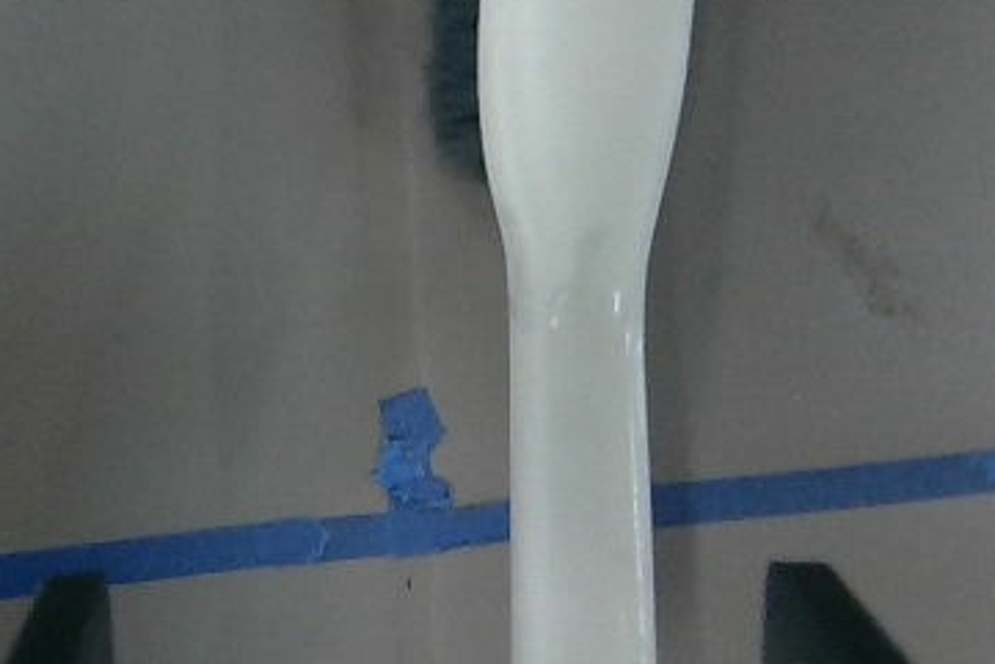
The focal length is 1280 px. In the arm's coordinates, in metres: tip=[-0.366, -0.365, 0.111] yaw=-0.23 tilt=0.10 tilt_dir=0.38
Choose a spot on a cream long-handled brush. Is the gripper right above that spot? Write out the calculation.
Cream long-handled brush: at (602, 48)
Going straight down, the gripper lands at: (351, 396)
Gap right in the picture ≈ 0.038 m
Gap up in the picture ≈ 0.073 m
Picture right, in the arm's axes = (cos(yaw), sin(yaw)) = (cos(-0.23), sin(-0.23)) = (0.974, -0.228)
Picture up, in the arm's axes = (-sin(yaw), cos(yaw)) = (0.228, 0.974)
Move = gap right × picture right + gap up × picture up = 0.038 × (0.974, -0.228) + 0.073 × (0.228, 0.974) = (0.054, 0.062) m
Goal = tip + move = (-0.366, -0.365) + (0.054, 0.062) = (-0.312, -0.303) m
Distance to move = √(0.054² + 0.062²) = 0.082 m
Lined up (within 0.02 m)? 0.082 ≥ 0.02, so no
